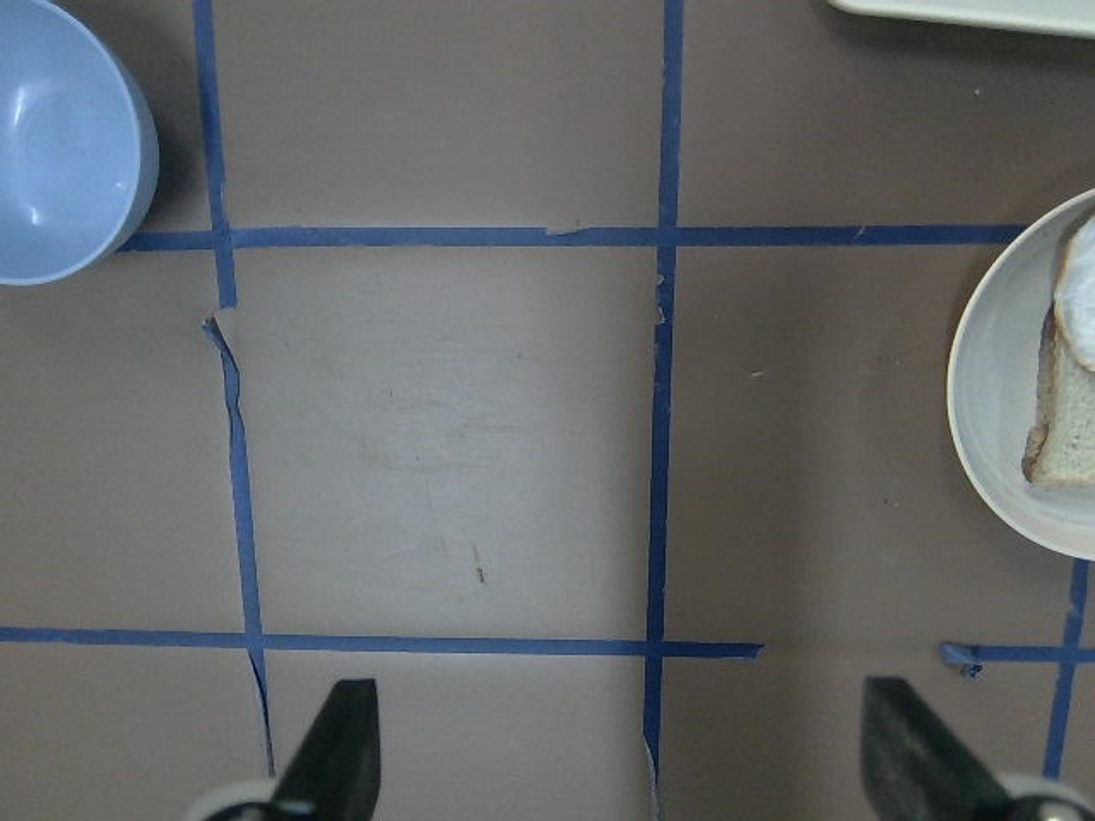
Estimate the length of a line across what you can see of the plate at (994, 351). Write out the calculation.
Actual span ≈ 15.5 cm
Edge pixels: (1020, 235), (1020, 532)
Apparent span = 532 − 235 = 297 px
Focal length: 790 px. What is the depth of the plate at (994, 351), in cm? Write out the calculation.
Distance from the camera = focal length × actual span / apparent span = 790 × 15.5 / 297 = 41.2 cm
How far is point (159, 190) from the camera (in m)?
0.426
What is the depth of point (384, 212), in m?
0.424
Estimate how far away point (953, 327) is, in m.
0.425
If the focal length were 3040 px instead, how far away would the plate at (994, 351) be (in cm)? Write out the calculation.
Distance from the camera = focal length × actual span / apparent span = 3040 × 15.5 / 297 = 158.7 cm
